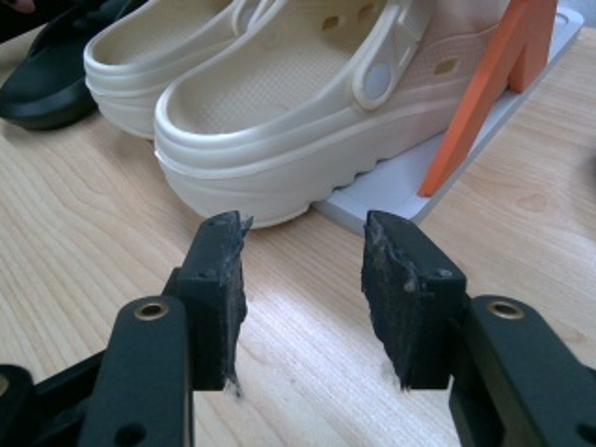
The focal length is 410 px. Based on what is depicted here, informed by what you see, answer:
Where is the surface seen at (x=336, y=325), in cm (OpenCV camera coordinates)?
(1.7, 4.5, 18.1)

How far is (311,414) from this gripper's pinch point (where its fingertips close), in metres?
0.080

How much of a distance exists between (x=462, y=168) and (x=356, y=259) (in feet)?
0.274

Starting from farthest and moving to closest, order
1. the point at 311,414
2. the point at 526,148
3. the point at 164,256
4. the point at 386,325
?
the point at 526,148, the point at 164,256, the point at 311,414, the point at 386,325

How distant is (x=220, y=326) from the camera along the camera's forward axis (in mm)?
77

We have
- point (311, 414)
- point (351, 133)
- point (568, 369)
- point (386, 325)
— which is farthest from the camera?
point (351, 133)

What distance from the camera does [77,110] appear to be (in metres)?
0.295

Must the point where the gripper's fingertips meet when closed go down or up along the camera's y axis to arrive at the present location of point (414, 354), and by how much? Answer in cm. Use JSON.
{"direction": "down", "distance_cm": 1.7}

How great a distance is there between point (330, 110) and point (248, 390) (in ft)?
0.408

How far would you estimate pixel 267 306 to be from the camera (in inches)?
7.44

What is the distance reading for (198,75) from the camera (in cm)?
20.6

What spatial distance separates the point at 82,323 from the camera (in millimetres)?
191

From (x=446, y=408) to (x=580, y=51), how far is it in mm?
280

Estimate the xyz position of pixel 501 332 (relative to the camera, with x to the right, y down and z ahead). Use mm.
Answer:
(33, 18, 67)

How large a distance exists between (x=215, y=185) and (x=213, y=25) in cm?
11.1

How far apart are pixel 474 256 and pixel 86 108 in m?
0.288

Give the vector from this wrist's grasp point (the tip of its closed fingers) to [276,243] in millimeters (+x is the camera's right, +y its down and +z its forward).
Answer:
(-13, 2, 99)

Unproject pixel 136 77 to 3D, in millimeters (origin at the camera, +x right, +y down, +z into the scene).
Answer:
(-90, -81, 218)

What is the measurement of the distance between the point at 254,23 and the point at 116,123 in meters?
0.103

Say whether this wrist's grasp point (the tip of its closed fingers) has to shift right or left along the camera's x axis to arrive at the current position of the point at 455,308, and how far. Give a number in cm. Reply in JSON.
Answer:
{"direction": "right", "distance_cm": 2.8}

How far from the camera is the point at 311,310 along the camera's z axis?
186mm

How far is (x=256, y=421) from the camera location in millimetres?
157

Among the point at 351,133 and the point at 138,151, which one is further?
the point at 138,151

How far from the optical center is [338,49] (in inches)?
9.84

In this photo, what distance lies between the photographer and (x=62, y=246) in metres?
0.224

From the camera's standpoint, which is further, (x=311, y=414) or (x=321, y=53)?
(x=321, y=53)

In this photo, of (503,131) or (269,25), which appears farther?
(503,131)
